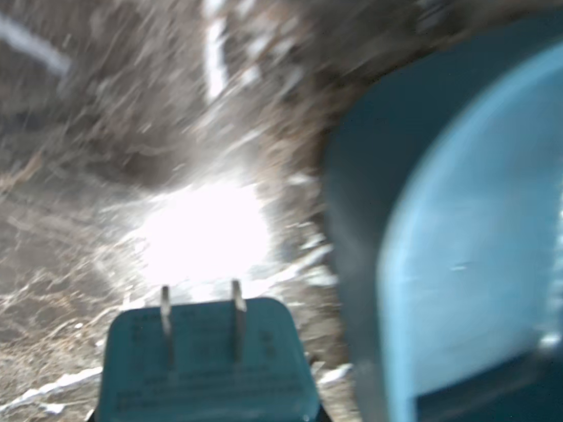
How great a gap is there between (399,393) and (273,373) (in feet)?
0.254

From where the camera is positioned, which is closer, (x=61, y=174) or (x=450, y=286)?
(x=61, y=174)

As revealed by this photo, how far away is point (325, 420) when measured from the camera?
83mm

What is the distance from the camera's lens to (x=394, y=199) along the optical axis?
4.11 inches

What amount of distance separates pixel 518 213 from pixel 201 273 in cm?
17.0

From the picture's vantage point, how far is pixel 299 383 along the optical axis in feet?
0.224

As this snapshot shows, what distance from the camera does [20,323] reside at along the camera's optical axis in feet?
0.439

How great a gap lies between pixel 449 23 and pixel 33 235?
0.186 meters

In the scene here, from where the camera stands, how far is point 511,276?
0.234 m

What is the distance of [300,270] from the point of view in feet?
0.589

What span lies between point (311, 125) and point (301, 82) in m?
0.017

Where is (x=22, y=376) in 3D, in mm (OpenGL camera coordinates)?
(-124, -75, -144)

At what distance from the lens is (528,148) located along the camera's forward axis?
199 millimetres

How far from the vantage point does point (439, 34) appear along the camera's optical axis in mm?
157

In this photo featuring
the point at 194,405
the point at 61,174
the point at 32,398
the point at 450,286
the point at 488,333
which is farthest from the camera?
the point at 488,333

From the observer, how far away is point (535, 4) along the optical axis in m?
0.168

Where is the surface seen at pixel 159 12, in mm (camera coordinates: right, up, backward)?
(-42, 64, -111)

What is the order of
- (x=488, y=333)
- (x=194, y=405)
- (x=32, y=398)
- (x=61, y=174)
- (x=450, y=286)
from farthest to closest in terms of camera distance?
(x=488, y=333) → (x=450, y=286) → (x=32, y=398) → (x=61, y=174) → (x=194, y=405)

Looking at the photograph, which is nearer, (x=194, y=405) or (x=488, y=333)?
(x=194, y=405)

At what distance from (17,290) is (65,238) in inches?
1.26

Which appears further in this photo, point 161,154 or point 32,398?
point 32,398

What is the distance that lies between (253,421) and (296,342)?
0.056ft

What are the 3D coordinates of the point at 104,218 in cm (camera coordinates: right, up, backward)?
(-7.3, -0.3, -13.1)
